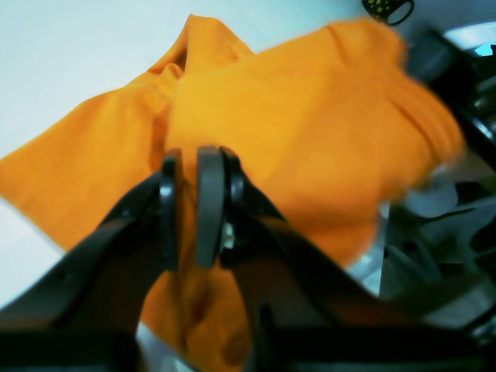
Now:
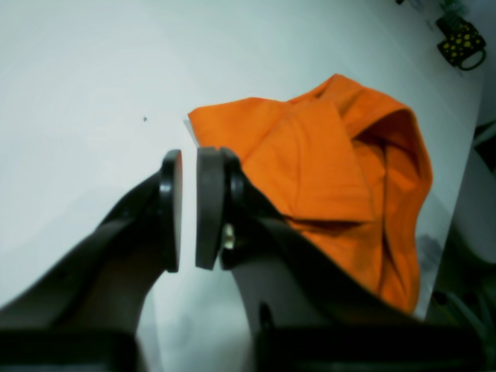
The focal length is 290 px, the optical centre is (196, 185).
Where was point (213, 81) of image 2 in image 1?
[45, 77]
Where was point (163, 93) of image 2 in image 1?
out of view
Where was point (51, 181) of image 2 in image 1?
out of view
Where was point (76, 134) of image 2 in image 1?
out of view
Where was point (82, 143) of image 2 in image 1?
out of view
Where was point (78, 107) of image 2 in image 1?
out of view
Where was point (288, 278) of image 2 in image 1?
on the gripper
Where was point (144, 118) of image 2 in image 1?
out of view
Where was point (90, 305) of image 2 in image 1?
on the gripper
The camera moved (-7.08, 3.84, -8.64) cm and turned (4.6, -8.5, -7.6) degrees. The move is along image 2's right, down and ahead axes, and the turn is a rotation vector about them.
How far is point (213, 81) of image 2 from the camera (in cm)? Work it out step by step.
Match in image 1: (45, 77)
Lens distortion: small
Without the rotation = (45, 77) rotated by (-4.6, 8.5, 7.6) degrees = (112, 94)
Shift in x = 112 - 213 = -101 px
Pixels from centre = 112 - 196 = -84 px
Depth = (focal length * move right - pixels from centre * move ahead) / shift = (290 * (-7.08) - (-84) * (-8.64)) / (-101) = (-2053.2 - 725.76) / (-101) = -2778.96 / (-101) = 27.5 cm
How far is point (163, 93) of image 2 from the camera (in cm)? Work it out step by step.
Match in image 1: out of view, so can't triangulate
Depth by eye ≈ 24.0 cm
